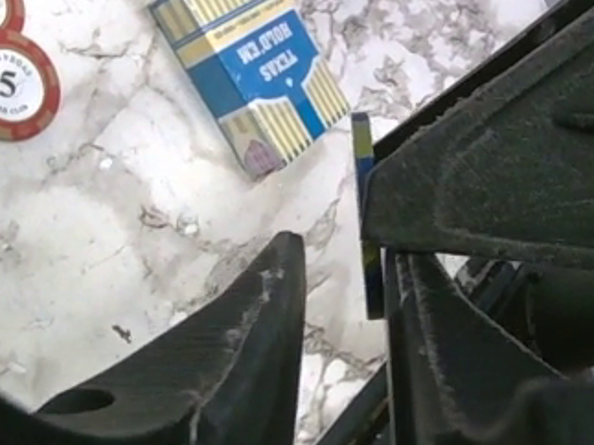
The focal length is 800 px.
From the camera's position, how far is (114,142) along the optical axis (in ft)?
1.054

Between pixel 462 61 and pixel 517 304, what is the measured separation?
17.0 centimetres

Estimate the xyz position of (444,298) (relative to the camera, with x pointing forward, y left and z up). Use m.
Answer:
(0.107, -0.020, -0.010)

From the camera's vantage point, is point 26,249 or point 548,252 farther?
point 26,249

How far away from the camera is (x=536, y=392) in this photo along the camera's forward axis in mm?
35

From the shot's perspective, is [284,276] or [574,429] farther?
[284,276]

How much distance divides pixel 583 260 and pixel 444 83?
1.328ft

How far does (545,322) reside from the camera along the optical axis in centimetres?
49.1

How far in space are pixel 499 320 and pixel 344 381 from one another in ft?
0.495

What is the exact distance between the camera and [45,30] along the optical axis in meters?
0.310

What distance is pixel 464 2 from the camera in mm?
559

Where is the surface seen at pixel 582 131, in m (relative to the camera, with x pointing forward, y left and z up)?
(0.122, -0.045, 0.014)

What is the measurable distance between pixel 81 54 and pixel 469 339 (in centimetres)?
26.2

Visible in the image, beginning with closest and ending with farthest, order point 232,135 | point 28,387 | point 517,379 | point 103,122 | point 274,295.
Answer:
1. point 517,379
2. point 274,295
3. point 28,387
4. point 103,122
5. point 232,135

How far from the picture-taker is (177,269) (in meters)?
0.331

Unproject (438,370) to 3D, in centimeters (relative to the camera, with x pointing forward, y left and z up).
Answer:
(8.3, -1.5, -1.5)

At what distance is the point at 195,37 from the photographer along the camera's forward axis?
34.3 cm

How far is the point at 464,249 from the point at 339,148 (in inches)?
11.66

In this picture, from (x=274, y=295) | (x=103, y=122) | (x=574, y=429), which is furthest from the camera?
(x=103, y=122)

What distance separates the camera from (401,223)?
0.419 ft

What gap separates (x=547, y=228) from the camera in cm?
12.5

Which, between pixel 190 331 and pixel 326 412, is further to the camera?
pixel 326 412

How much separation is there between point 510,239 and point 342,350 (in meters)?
0.270
